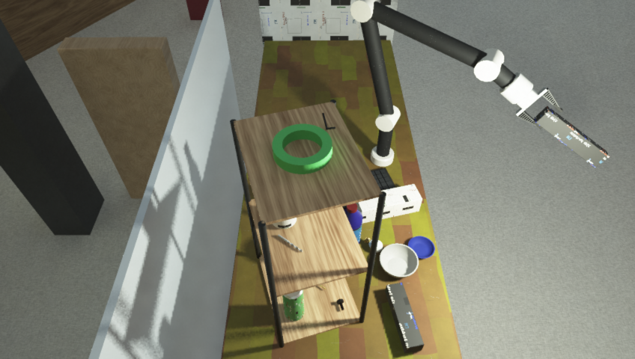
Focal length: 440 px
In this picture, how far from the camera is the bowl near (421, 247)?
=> About 132 cm.
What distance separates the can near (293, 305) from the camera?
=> About 109 cm.
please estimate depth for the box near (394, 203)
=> About 135 cm.
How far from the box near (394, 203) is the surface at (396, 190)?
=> About 6 cm.
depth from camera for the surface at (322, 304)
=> About 119 cm.
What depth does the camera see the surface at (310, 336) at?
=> About 114 cm.
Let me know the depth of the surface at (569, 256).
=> About 230 cm.
